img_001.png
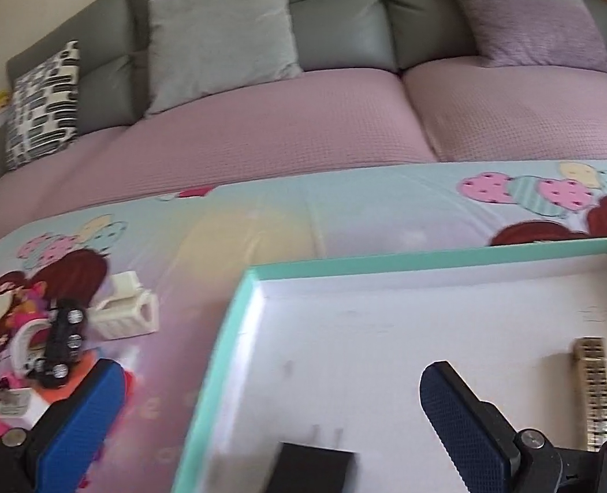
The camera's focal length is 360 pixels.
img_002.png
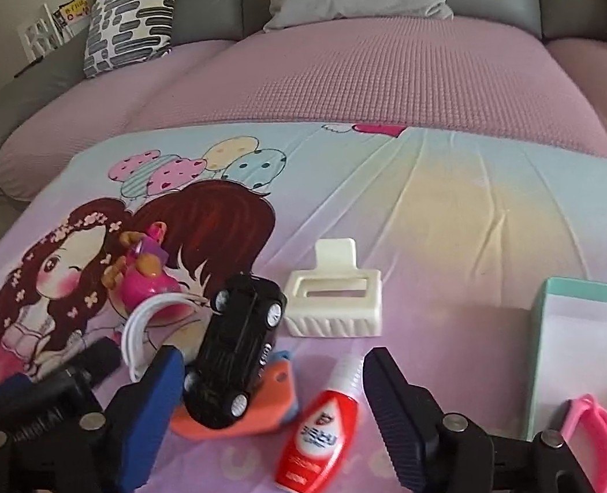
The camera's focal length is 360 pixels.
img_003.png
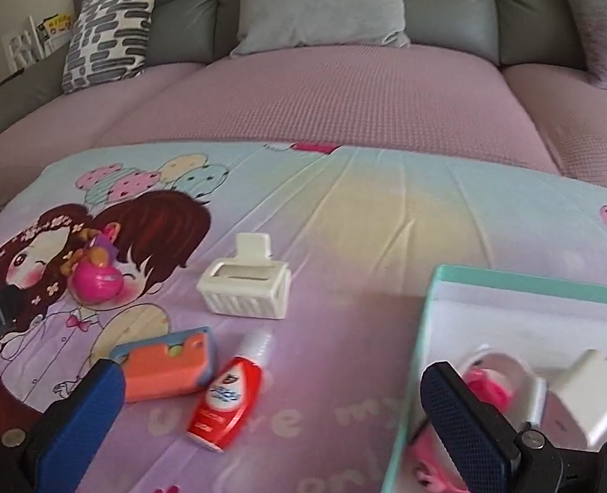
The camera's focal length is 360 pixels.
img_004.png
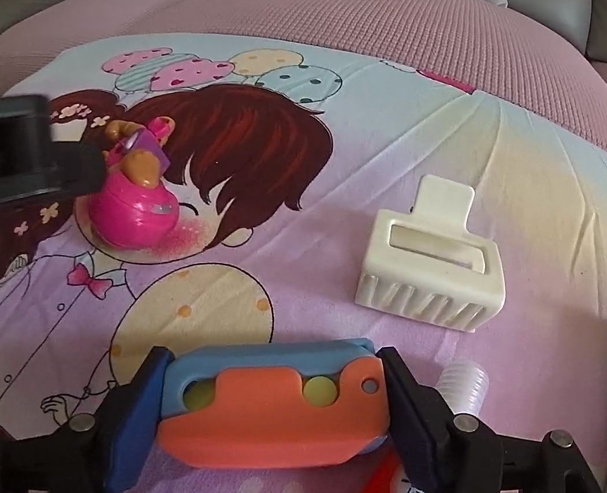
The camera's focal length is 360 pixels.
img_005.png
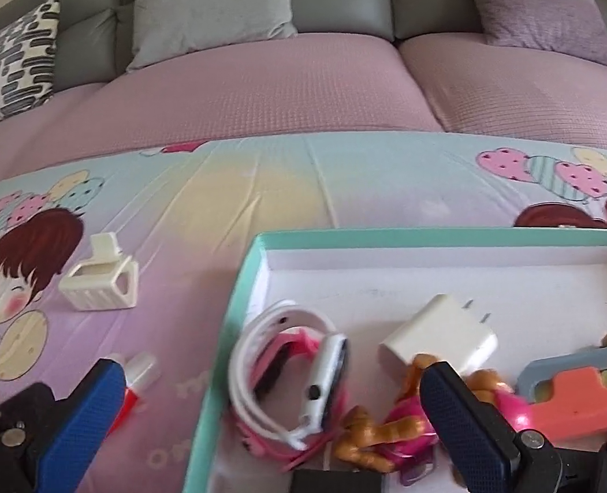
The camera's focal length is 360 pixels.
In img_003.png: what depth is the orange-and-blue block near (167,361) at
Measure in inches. 7
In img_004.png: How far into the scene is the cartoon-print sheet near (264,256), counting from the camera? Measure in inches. 6
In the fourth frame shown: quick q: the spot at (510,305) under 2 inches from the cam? no
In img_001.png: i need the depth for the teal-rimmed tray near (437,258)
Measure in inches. 9
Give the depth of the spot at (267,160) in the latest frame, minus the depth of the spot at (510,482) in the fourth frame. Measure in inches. 10
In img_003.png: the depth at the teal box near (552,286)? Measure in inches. 7
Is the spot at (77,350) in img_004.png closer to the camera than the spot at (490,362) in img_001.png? yes
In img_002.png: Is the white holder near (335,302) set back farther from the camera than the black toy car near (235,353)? yes
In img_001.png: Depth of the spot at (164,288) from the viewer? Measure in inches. 11
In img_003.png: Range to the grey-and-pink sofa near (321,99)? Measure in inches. 19
